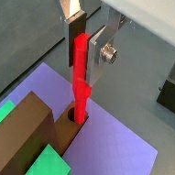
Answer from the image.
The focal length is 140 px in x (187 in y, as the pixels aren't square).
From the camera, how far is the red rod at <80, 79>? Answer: 15.5 cm
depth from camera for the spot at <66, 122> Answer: 20.5 cm
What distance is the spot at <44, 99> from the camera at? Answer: 23.7 cm
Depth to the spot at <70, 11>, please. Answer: 12.6 cm
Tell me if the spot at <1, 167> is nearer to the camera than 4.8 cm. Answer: no
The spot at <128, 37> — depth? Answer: 43.6 cm
